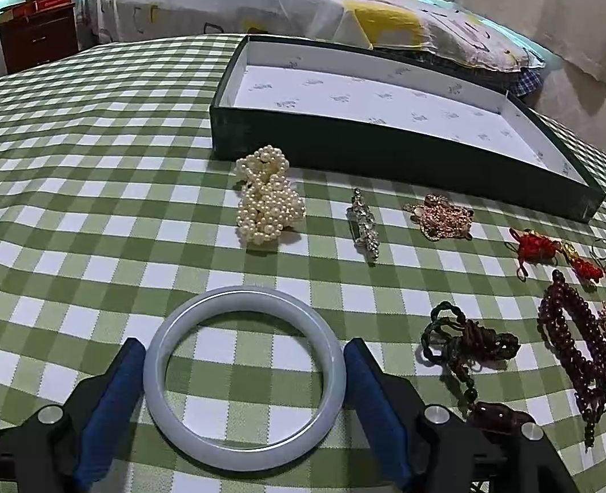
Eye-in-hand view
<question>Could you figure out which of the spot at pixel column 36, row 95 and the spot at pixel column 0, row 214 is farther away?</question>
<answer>The spot at pixel column 36, row 95, it's more distant.</answer>
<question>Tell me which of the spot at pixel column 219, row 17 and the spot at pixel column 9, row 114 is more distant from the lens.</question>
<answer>It would be the spot at pixel column 219, row 17.</answer>
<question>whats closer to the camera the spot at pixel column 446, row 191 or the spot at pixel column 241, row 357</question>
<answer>The spot at pixel column 241, row 357, it seems.</answer>
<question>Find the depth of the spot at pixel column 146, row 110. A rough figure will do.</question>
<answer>I'd estimate 25 centimetres.</answer>
